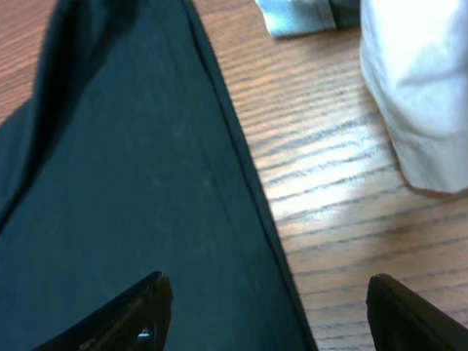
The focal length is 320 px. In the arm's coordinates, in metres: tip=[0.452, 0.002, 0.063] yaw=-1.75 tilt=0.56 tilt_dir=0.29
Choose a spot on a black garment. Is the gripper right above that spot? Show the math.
Black garment: pixel (111, 193)
Where the gripper would land: (305, 250)
Error right in the picture ≈ -0.124 m
Error up in the picture ≈ 0.029 m
Picture right, in the arm's axes = (cos(yaw), sin(yaw)) = (cos(-1.75), sin(-1.75)) = (-0.178, -0.984)
Picture up, in the arm's axes = (-sin(yaw), cos(yaw)) = (0.984, -0.178)
Move = error right × picture right + error up × picture up = -0.124 × (-0.178, -0.984) + 0.029 × (0.984, -0.178) = (0.051, 0.117) m
New position = tip + move = (0.452, 0.002) + (0.051, 0.117) = (0.503, 0.119) m
Distance to move = √(0.051² + 0.117²) = 0.128 m
Lined up (within 0.02 m)? 0.128 ≥ 0.02, so no
